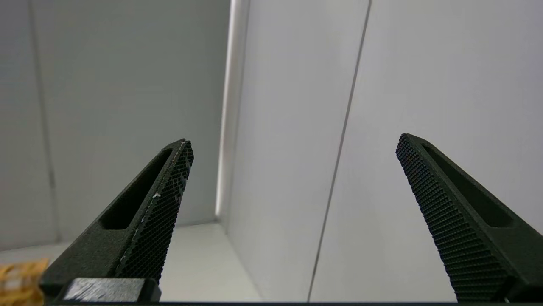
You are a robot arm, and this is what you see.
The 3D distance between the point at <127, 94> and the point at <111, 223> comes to 66 cm.
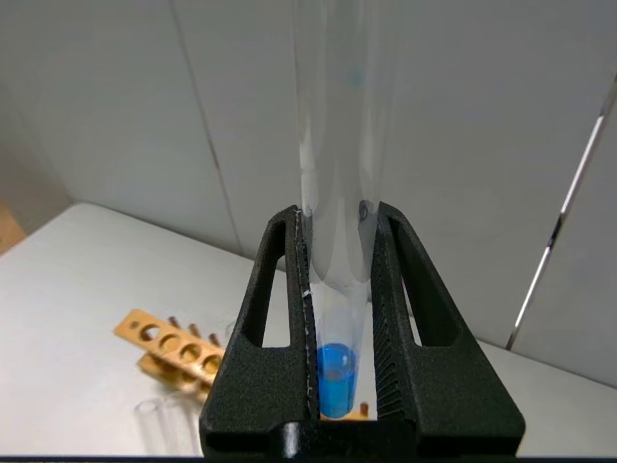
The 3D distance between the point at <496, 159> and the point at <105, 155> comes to 58 cm.
